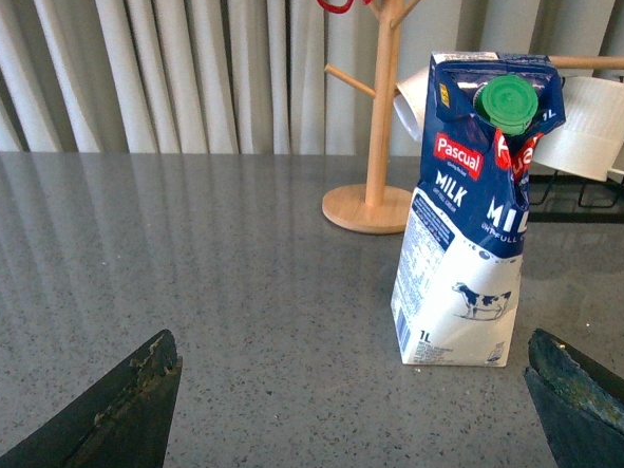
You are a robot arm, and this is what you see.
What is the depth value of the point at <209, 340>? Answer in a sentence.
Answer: The point at <209, 340> lies at roughly 31.9 centimetres from the camera.
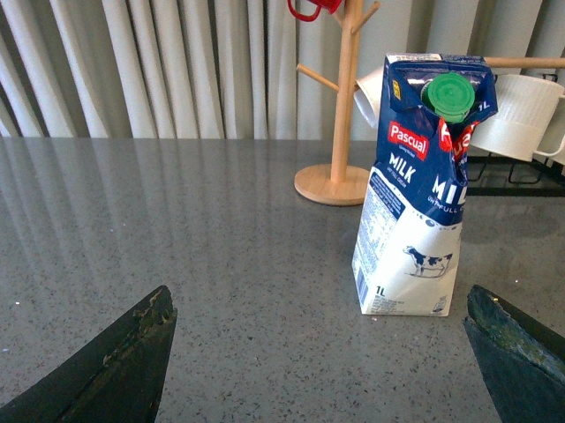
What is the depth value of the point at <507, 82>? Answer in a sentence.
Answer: The point at <507, 82> lies at roughly 44.7 centimetres from the camera.
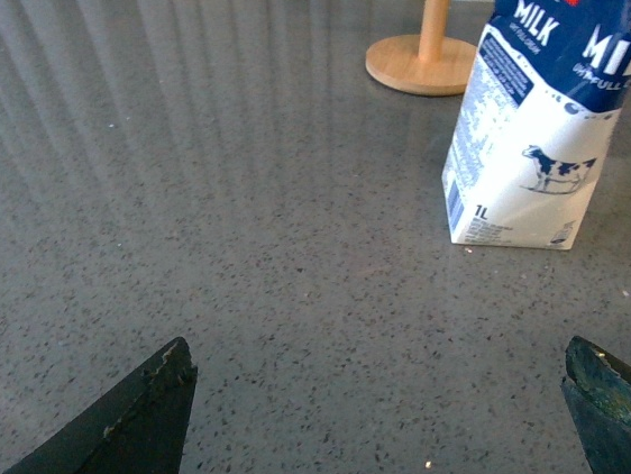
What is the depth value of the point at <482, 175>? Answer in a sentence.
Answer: The point at <482, 175> lies at roughly 24.7 centimetres from the camera.
